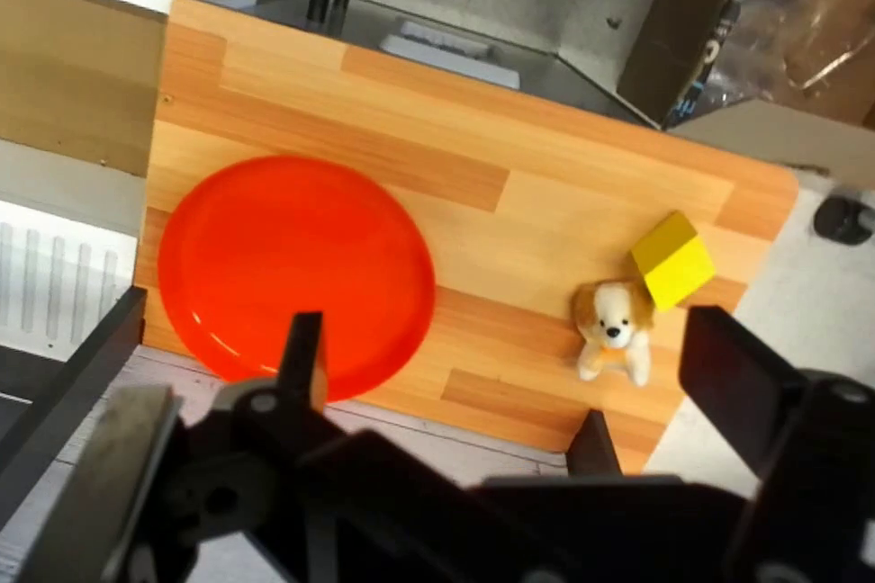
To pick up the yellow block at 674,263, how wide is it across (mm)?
38mm
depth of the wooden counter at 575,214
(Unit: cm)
42.3cm
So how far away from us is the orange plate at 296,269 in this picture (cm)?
45.4cm
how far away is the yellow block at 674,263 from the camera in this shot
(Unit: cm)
39.6cm
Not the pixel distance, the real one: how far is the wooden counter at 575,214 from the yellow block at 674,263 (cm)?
6.6cm
